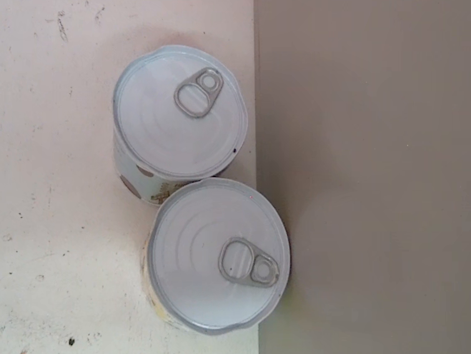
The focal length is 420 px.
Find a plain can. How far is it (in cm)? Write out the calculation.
Pixel: (179, 112)
Opposite edges: (140, 57), (204, 177)
Span in pixels = √((204 − 140)² + (177 − 57)²) = 136 px
True span ≈ 7.3 cm
Depth = focal length × true span / span in pixels = 420 × 7.3 / 136 = 22.5 cm
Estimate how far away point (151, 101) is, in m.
0.228
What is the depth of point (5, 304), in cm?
23.6
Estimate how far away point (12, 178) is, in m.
0.255
